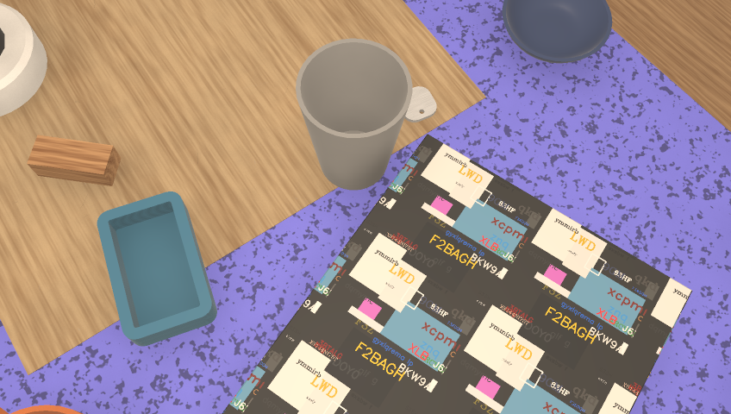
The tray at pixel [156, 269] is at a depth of 50 cm.
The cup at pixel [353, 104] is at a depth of 52 cm.
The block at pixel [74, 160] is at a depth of 51 cm.
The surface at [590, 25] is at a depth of 58 cm.
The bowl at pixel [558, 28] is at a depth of 59 cm.
